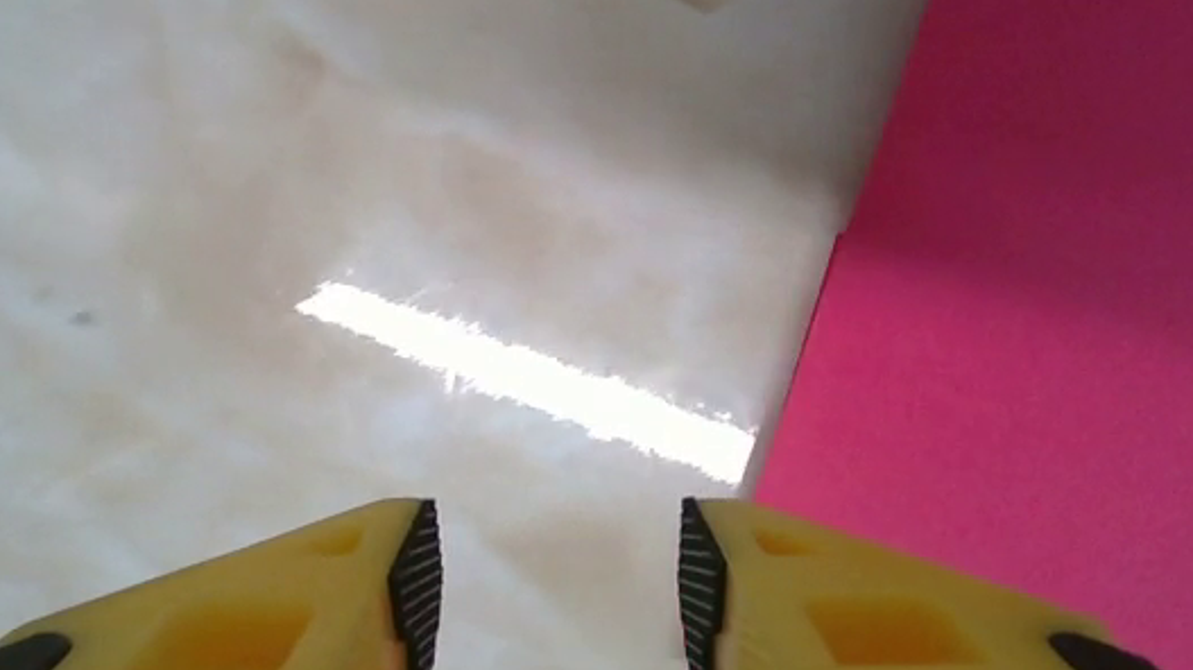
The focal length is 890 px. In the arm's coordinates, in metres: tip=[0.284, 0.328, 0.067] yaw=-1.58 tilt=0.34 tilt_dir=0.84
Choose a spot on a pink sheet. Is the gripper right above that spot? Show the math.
Pink sheet: pixel (1037, 399)
Spot straight below the gripper: (650, 339)
Error right in the picture ≈ 0.060 m
Error up in the picture ≈ -0.004 m
Picture right, in the arm's axes = (cos(yaw), sin(yaw)) = (cos(-1.58), sin(-1.58)) = (-0.009, -1.000)
Picture up, in the arm's axes = (-sin(yaw), cos(yaw)) = (1.000, -0.009)
Move = error right × picture right + error up × picture up = 0.060 × (-0.009, -1.000) + (-0.004) × (1.000, -0.009) = (-0.005, -0.060) m
Target = tip + move = (0.284, 0.328) + (-0.005, -0.060) = (0.279, 0.268) m
Length of the move = √((-0.005)² + (-0.060)²) = 0.060 m
Lined up (within 0.02 m)? 0.060 ≥ 0.02, so no
